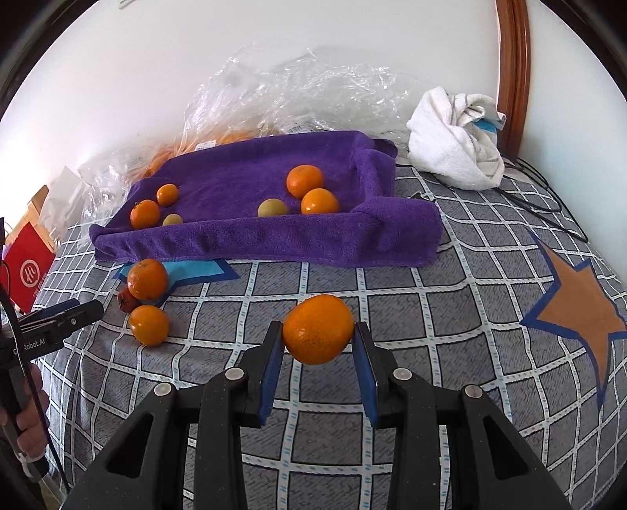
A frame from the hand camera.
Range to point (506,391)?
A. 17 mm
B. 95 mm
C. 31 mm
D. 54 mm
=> B. 95 mm
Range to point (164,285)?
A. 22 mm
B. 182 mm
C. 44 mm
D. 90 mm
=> B. 182 mm
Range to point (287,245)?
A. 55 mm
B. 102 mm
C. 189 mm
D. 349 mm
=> C. 189 mm
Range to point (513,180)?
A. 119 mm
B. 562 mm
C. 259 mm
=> C. 259 mm
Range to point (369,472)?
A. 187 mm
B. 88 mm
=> B. 88 mm
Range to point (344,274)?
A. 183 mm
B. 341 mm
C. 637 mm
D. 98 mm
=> A. 183 mm
